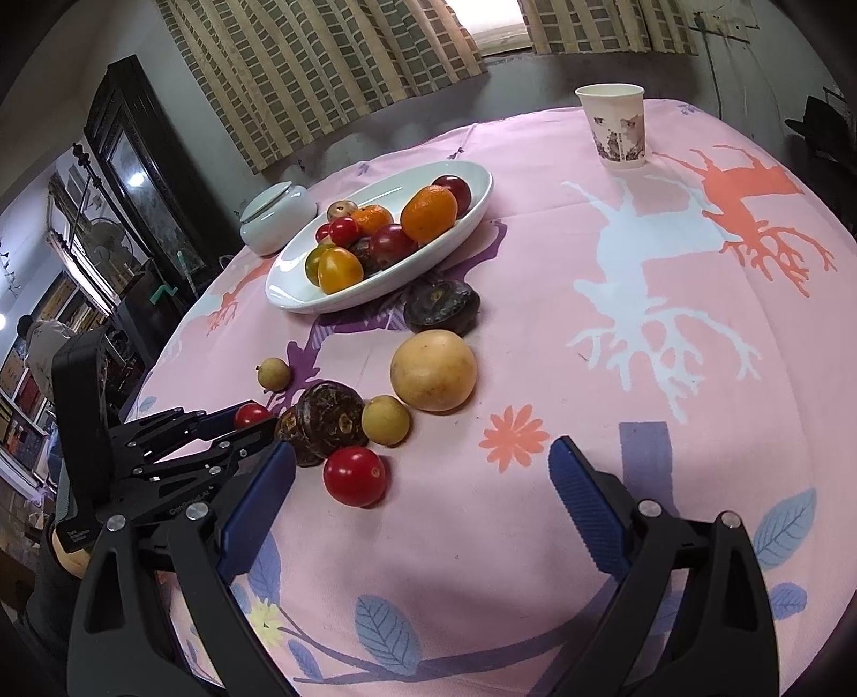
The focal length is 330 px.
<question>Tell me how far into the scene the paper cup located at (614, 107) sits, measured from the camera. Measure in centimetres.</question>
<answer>approx. 19.9 centimetres</answer>
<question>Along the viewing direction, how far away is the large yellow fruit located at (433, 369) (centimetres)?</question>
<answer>approx. 16.0 centimetres</answer>
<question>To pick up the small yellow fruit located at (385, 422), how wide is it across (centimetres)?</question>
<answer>approx. 2.6 centimetres</answer>
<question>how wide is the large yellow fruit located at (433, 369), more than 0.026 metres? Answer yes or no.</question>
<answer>yes</answer>
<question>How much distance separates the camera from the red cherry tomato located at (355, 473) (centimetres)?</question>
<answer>approx. 14.3 centimetres</answer>
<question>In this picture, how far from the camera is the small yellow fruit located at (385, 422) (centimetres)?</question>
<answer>approx. 16.3 centimetres</answer>
